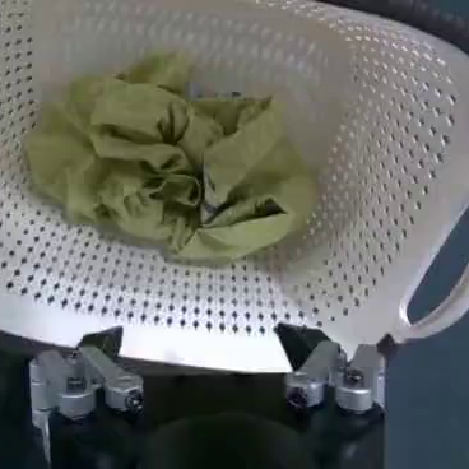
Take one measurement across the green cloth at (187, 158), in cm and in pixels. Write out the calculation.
Physical span ≈ 33.0 cm
Endpoints: (45, 108), (314, 203)
Span in the image = √((314 − 45)² + (203 − 108)²) = 285 px
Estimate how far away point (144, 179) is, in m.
0.446
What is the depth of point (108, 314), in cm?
41.1
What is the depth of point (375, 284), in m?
0.389
